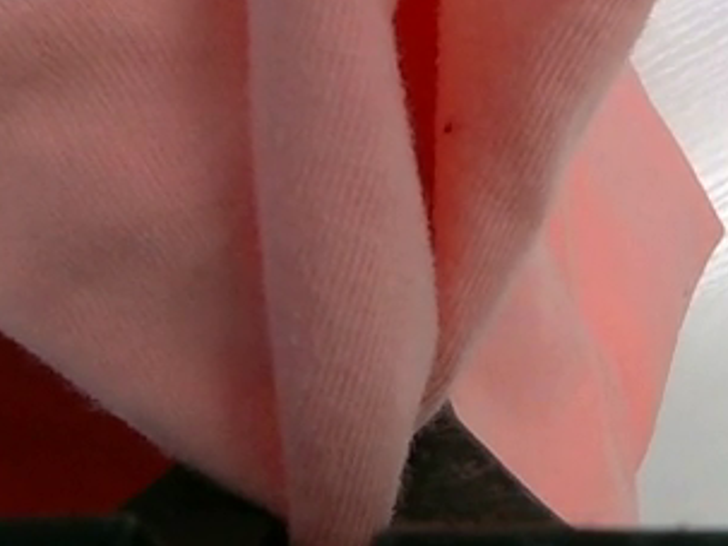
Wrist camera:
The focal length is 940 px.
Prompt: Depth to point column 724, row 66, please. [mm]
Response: Around 336 millimeters.

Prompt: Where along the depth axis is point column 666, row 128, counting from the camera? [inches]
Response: It's 13.3 inches away.

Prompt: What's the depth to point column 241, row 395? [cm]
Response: Roughly 9.3 centimeters.

